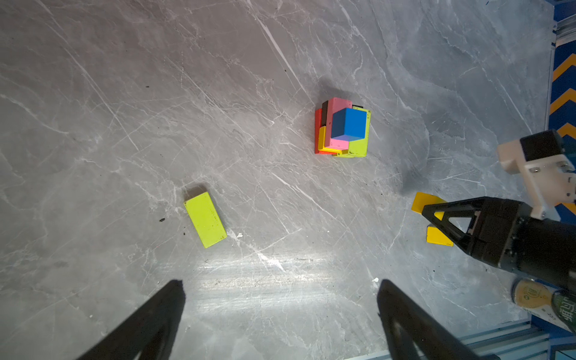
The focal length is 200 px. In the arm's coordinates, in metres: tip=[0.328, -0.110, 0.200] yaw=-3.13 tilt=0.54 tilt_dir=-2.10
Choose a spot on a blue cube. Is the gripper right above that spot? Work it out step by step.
Blue cube: pixel (348, 123)
Where the gripper would land: (237, 215)
Offset right in the image ≈ 0.119 m
Offset up in the image ≈ 0.107 m
Image right, in the arm's axes = (cos(yaw), sin(yaw)) = (cos(-3.13), sin(-3.13)) = (-1.000, -0.012)
Image up, in the arm's axes = (-sin(yaw), cos(yaw)) = (0.012, -1.000)
Move = offset right · image right + offset up · image up = 0.119 · (-1.000, -0.012) + 0.107 · (0.012, -1.000) = (-0.118, -0.108) m
Goal = tip + move = (0.328, -0.110) + (-0.118, -0.108) = (0.210, -0.218) m
Distance to move = √((-0.118)² + (-0.108)²) = 0.160 m
Lined up (within 0.02 m)? 0.160 ≥ 0.02, so no
